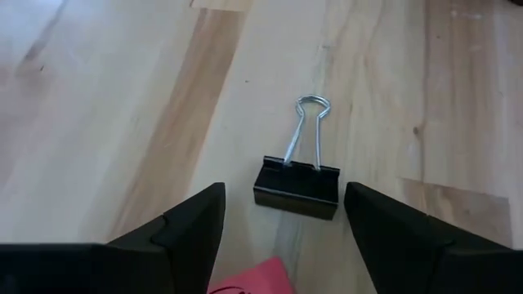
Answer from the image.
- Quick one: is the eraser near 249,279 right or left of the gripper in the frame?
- Left
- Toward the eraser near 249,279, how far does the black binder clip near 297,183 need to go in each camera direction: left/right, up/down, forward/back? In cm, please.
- 1.9cm to the left; 3.5cm down; 0.8cm back
